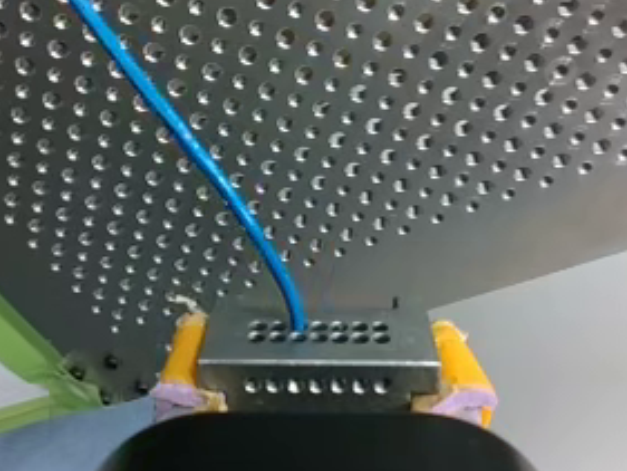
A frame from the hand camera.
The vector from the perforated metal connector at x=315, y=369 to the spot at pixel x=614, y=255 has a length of 33cm.
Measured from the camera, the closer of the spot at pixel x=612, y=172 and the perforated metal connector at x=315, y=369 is the perforated metal connector at x=315, y=369.
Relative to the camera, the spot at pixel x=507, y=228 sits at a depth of 38cm.
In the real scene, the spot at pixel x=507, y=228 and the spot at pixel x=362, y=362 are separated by 29cm, point to point.
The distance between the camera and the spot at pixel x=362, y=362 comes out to 11cm.
